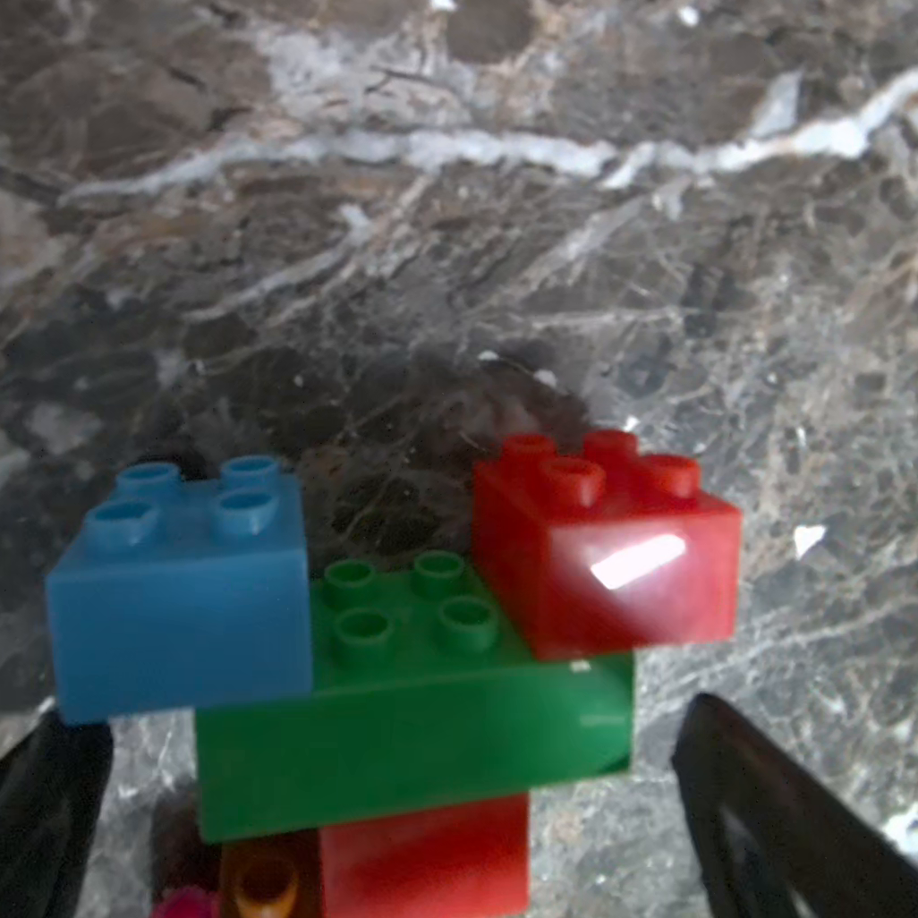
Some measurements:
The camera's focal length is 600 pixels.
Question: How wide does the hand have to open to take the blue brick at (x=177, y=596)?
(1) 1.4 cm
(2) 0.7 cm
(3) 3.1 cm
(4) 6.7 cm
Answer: (3) 3.1 cm

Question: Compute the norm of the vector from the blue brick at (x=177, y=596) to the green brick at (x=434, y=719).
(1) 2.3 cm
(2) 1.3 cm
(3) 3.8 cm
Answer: (3) 3.8 cm

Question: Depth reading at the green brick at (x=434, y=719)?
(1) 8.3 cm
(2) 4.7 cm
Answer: (1) 8.3 cm

